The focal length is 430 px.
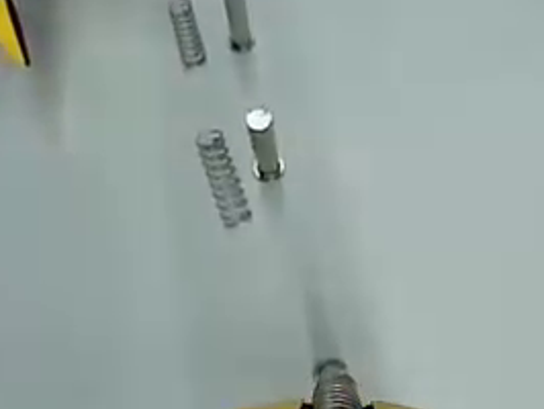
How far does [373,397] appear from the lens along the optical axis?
18.9cm

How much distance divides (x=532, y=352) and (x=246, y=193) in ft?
0.582

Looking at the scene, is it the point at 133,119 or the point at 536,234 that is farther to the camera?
the point at 133,119

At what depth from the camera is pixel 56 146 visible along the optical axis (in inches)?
9.85

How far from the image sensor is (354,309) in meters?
0.206

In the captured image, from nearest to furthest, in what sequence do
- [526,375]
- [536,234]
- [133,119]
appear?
[526,375] < [536,234] < [133,119]

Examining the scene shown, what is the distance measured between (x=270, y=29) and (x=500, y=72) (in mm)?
157

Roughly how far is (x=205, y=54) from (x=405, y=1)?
14.7 centimetres

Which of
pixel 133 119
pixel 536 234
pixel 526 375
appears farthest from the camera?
pixel 133 119

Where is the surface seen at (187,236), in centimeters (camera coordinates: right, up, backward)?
(-4.5, -1.6, -22.4)

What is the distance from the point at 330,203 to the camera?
22.6 cm

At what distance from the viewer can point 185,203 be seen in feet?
0.758

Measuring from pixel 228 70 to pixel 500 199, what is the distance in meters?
0.180

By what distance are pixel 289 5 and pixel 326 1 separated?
0.026 m

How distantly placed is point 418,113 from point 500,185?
0.065 meters

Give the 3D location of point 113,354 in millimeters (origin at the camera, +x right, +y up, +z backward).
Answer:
(-83, -75, -203)

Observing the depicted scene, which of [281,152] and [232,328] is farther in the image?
[281,152]

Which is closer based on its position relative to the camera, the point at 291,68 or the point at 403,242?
the point at 403,242

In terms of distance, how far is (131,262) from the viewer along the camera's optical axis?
221mm

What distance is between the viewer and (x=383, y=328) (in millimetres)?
201

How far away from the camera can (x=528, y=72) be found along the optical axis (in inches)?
10.05

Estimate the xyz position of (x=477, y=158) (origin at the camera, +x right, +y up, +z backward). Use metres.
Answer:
(0.119, 0.028, -0.232)

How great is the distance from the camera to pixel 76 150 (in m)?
0.248
